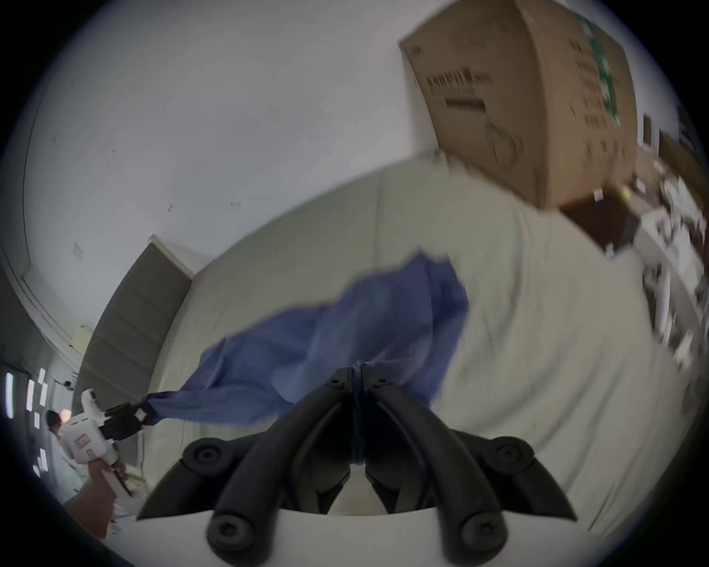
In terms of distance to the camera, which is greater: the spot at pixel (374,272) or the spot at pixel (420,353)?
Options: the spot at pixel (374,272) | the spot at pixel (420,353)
the spot at pixel (374,272)
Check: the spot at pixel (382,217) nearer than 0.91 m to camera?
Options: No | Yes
Yes
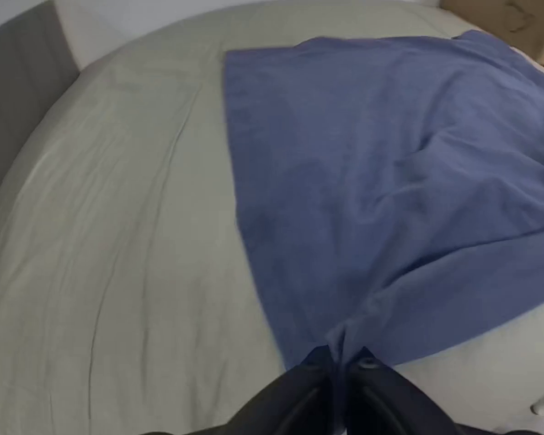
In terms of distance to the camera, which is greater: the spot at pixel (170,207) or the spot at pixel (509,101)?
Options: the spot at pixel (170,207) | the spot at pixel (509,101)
the spot at pixel (509,101)
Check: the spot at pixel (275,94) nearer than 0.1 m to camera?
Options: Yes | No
No
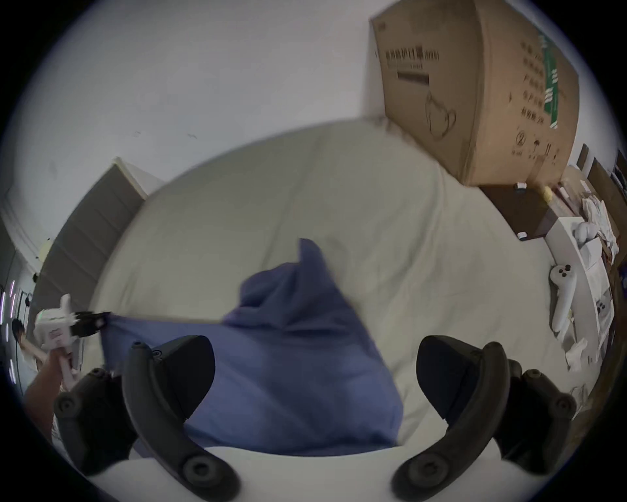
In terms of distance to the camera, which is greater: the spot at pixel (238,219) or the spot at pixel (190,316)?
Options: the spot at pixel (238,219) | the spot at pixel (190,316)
the spot at pixel (238,219)
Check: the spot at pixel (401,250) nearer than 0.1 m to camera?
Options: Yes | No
No
